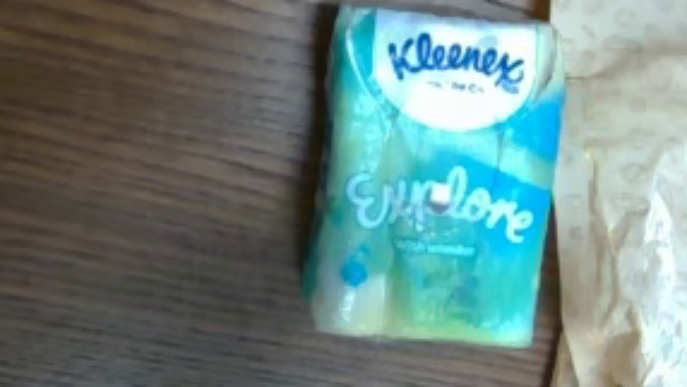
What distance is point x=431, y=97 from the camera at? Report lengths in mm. Looks like 169 mm.
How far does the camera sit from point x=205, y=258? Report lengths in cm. Close to 20.0 cm.
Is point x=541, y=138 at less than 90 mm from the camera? No
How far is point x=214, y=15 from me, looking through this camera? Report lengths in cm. Looks like 18.6 cm.
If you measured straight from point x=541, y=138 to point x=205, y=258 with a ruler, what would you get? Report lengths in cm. They're about 8.8 cm apart.
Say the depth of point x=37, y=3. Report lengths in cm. It's 18.0 cm away.
